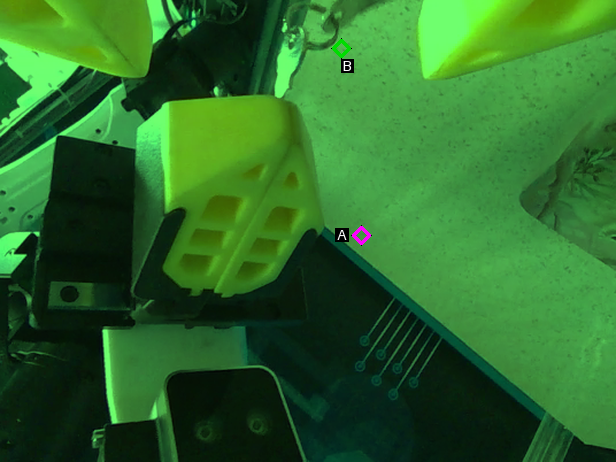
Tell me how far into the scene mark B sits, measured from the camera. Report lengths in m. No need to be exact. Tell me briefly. Roughly 0.42 meters from the viewpoint.
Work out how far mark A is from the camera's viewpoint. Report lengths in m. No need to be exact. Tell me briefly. Mark A sits about 0.69 meters away.
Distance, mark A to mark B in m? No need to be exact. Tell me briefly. 0.33 meters
